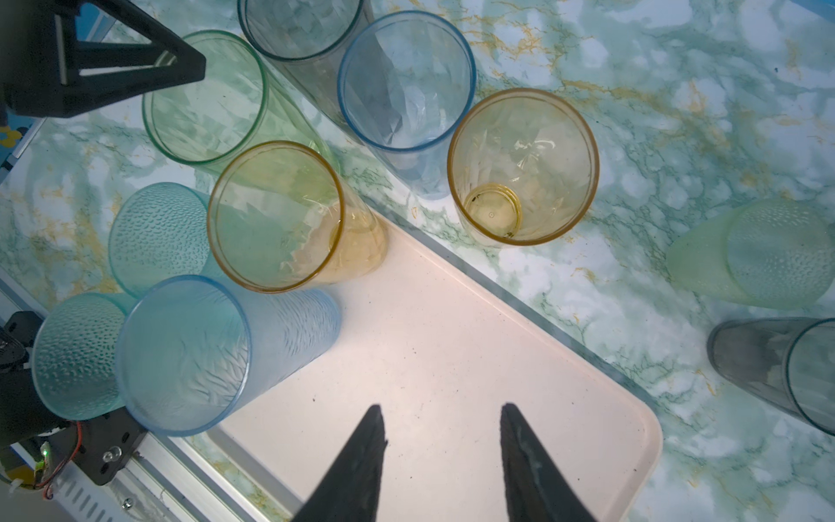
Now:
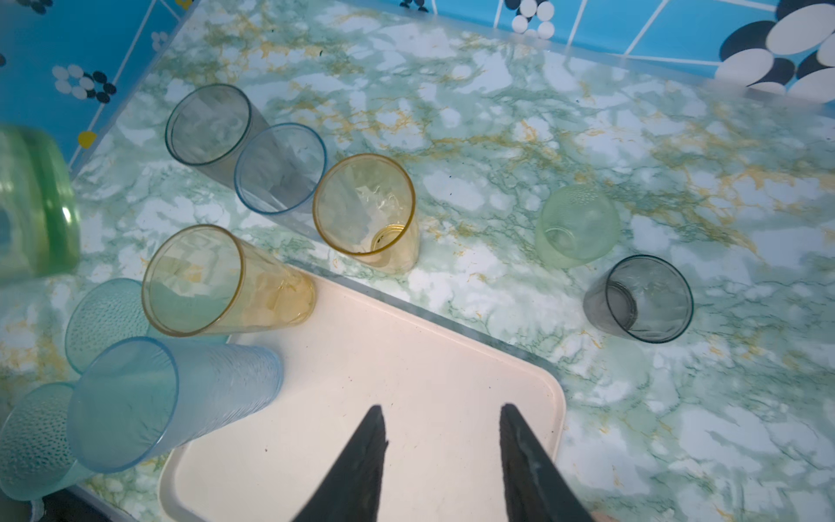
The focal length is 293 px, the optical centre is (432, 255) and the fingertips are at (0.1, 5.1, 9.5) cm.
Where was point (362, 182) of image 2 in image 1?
[511, 125]
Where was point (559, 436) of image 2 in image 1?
[645, 478]
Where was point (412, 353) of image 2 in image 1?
[489, 342]
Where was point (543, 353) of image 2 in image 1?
[644, 382]
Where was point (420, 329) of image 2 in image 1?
[504, 317]
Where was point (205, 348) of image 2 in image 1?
[275, 299]
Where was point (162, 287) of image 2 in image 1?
[231, 213]
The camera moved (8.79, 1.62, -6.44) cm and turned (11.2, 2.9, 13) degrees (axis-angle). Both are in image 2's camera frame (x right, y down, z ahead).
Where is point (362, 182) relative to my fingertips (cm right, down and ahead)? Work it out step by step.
Same point in image 1: (511, 125)
Lens distortion: small
Without the rotation = (511, 125) rotated by (-11.2, -2.9, -13) degrees = (468, 178)
Shift in x = 468 - 362 = 106 px
Pixels from centre = 468 - 432 = 36 px
Depth = (focal length · move right - pixels from centre · move ahead) / shift = (293 · 8.79 - 36 · (-6.44)) / 106 = (2575.47 - (-231.84)) / 106 = 2807.31 / 106 = 26.5 cm
Right of the camera ≈ -6.3 cm
Down from the camera ≈ -6.1 cm
Offset = (right, down, depth) - fingertips = (-6.3, -6.1, 26.5) - (0.1, 5.1, 9.5) = (-6.4, -11.2, 17.0) cm
Between the fingers? no
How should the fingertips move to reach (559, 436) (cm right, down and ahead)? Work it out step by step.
Same point in image 1: (645, 478)
Lens distortion: small
Without the rotation = (645, 478) rotated by (-11.2, -2.9, -13) degrees = (713, 507)
Shift in x = 713 - 559 = 154 px
Pixels from centre = 713 - 432 = 281 px
Depth = (focal length · move right - pixels from centre · move ahead) / shift = (293 · 8.79 - 281 · (-6.44)) / 154 = (2575.47 - (-1809.64)) / 154 = 4385.11 / 154 = 28.5 cm
Right of the camera ≈ 12.2 cm
Down from the camera ≈ 16.5 cm
Offset = (right, down, depth) - fingertips = (12.2, 16.5, 28.5) - (0.1, 5.1, 9.5) = (12.1, 11.4, 19.0) cm
Between the fingers? no
